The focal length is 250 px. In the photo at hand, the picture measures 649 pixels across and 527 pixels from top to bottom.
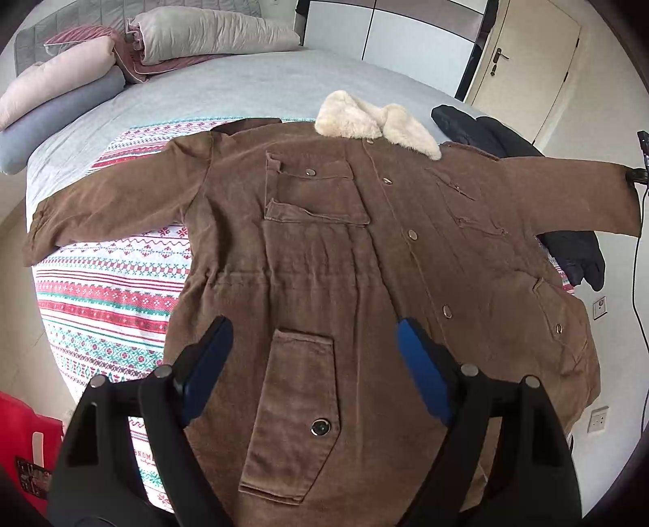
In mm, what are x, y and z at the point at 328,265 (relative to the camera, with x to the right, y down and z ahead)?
(15, 9, 256)

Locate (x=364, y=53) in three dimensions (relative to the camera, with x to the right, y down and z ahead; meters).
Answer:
(0.457, -1.873, 1.700)

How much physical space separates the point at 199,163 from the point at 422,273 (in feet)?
1.064

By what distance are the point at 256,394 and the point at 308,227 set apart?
17.9 centimetres

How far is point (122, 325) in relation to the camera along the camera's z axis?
0.194 m

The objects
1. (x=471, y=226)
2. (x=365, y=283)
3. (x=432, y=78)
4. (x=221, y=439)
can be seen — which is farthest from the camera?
(x=432, y=78)

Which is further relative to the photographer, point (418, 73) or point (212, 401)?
point (418, 73)

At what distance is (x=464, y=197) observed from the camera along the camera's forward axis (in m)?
0.366

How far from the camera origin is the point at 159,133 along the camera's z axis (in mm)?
412

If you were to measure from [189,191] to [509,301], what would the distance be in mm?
446

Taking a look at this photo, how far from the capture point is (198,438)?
14.4 centimetres

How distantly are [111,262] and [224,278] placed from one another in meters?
0.164

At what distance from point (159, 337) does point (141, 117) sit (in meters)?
0.615

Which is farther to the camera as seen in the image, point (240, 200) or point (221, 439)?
point (240, 200)

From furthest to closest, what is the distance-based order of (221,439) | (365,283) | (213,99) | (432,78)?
(432,78) → (213,99) → (365,283) → (221,439)

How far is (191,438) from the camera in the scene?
0.469 feet

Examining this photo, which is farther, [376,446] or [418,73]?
[418,73]

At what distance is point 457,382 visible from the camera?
0.211 ft

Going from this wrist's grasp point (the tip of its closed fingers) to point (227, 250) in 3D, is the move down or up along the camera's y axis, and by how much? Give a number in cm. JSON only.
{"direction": "up", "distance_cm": 4.1}

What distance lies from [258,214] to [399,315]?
0.614 ft

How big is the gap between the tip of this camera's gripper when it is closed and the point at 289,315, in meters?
0.093

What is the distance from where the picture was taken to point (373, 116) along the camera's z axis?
1.447 ft

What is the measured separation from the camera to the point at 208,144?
13.10 inches

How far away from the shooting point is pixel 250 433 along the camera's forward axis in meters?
0.155

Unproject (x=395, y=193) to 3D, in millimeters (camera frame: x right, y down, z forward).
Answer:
(116, -92, 339)

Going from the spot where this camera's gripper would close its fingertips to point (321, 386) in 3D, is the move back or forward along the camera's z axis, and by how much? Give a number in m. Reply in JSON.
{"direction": "forward", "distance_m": 0.055}

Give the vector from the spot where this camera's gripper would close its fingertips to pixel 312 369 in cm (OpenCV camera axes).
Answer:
(-0.1, 5.9, 6.5)
